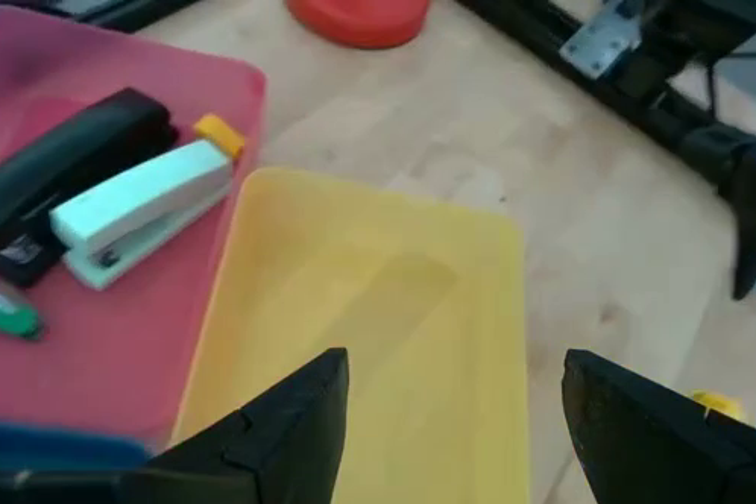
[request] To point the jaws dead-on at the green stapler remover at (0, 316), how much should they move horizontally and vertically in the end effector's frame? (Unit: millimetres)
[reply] 247 mm left, 62 mm down
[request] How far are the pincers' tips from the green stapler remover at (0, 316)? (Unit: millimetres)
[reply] 301 mm
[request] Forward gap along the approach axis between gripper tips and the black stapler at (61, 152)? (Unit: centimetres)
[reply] 20.9 cm
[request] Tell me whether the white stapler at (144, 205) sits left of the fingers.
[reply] yes
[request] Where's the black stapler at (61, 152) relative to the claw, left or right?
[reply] left
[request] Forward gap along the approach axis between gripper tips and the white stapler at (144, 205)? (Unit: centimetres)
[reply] 19.9 cm
